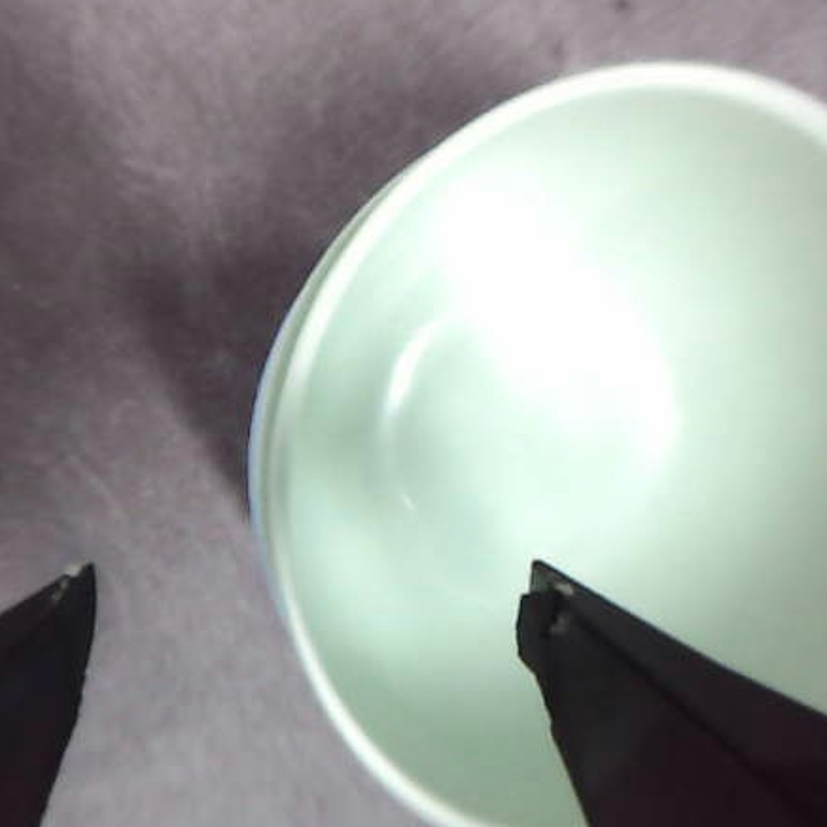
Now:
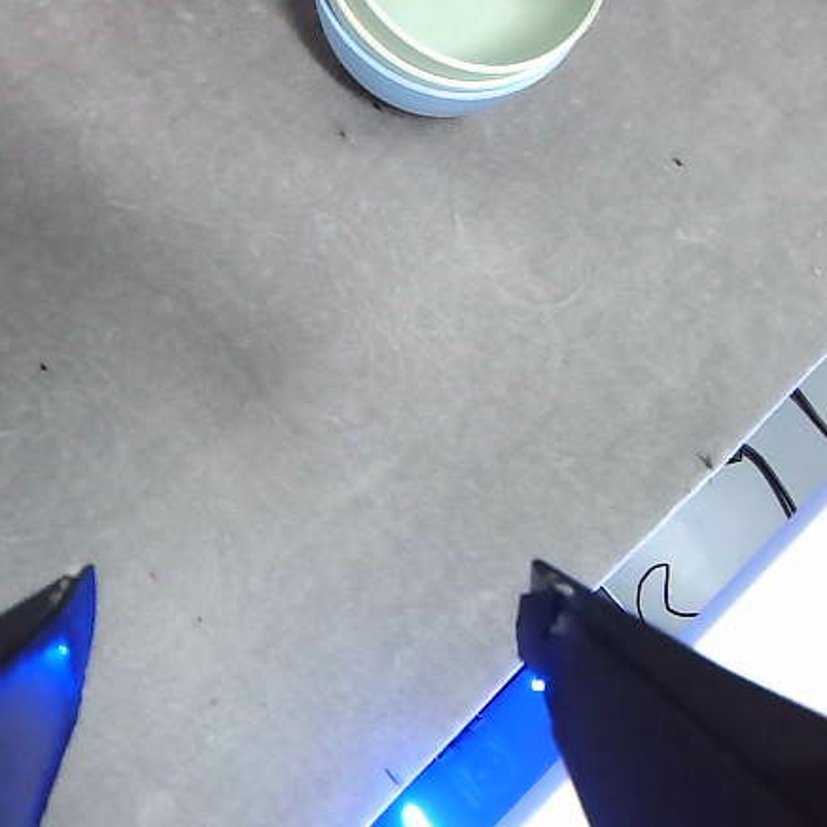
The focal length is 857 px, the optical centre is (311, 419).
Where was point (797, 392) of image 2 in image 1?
out of view
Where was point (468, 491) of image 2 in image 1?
hidden
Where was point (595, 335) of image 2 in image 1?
out of view
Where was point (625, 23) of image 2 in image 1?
out of view
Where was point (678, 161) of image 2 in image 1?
out of view
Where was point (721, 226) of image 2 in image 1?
out of view
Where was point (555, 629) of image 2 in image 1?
on the gripper
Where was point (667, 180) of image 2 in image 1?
out of view
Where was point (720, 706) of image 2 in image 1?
on the gripper
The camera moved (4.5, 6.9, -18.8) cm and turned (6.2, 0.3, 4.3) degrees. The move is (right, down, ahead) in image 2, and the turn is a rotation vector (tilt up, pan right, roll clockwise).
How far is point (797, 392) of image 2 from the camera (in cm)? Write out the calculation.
In image 1: out of view, so can't triangulate
Depth by eye ≈ 47.1 cm
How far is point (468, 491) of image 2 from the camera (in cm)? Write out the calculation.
In image 1: hidden, so can't triangulate
Depth by eye ≈ 42.2 cm
